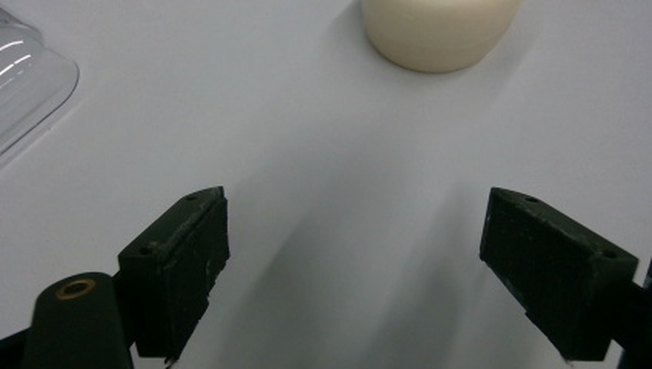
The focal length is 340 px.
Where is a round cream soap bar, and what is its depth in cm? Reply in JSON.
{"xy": [432, 34], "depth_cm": 12.6}
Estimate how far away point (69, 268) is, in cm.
13.2
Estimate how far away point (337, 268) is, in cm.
12.3
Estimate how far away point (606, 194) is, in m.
0.125
